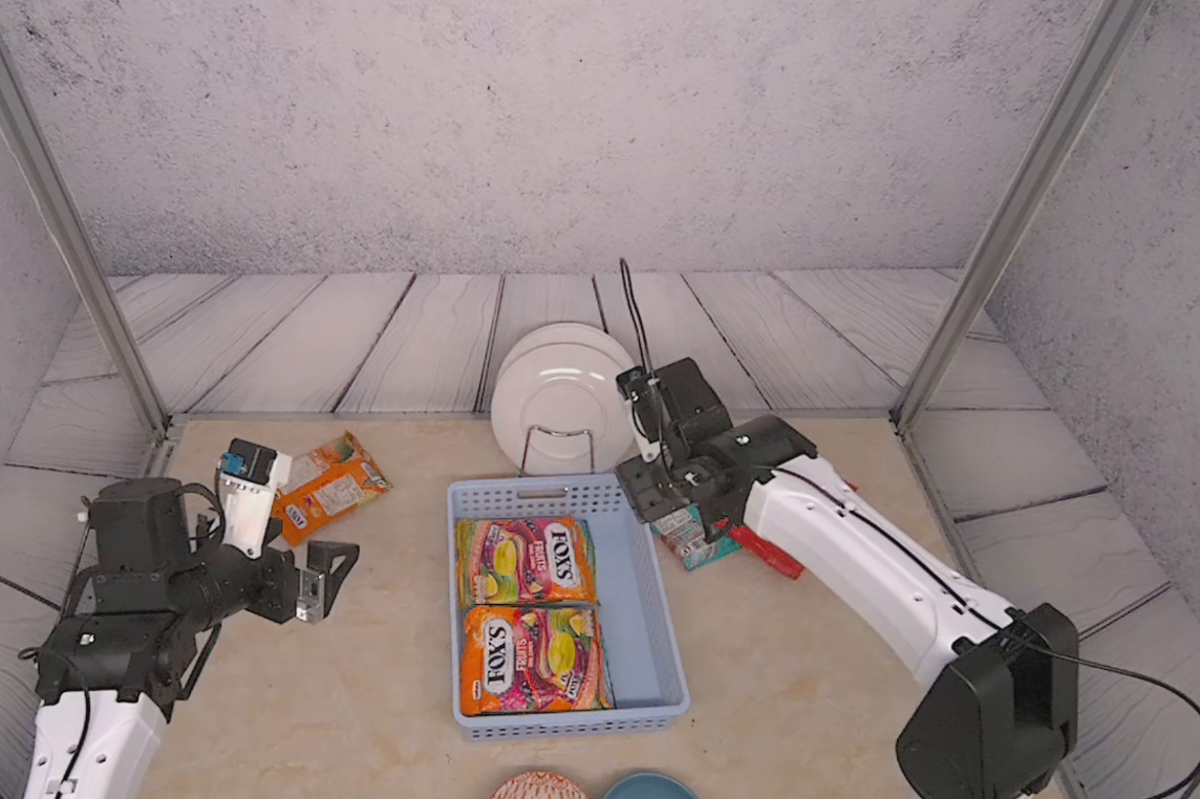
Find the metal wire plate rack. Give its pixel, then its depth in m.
(535, 429), 1.043 m
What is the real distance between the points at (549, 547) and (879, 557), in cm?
53.1
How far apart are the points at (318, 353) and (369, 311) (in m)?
0.114
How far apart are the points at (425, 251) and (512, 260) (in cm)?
11.6
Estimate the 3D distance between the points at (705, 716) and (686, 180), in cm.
64.7
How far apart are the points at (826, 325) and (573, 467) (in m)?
0.442
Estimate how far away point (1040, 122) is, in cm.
91.9
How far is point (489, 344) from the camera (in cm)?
116.3
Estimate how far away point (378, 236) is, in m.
1.031
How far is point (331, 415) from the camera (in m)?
1.268
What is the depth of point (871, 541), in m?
0.538
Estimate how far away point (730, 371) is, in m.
1.207
